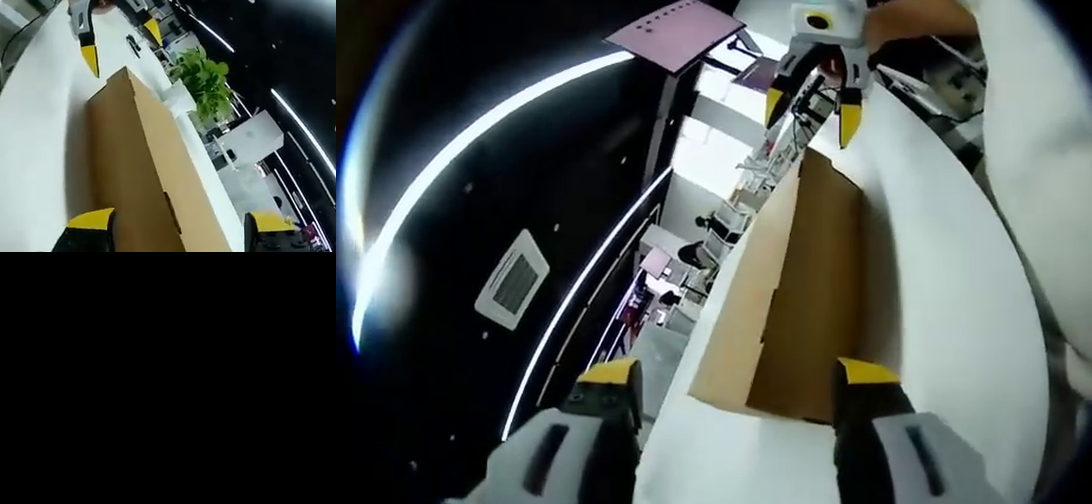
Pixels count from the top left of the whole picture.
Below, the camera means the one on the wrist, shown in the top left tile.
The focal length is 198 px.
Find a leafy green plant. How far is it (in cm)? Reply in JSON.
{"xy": [204, 84], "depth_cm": 82.1}
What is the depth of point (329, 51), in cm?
178.5
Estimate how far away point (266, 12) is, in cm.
260.4
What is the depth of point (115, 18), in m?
1.068
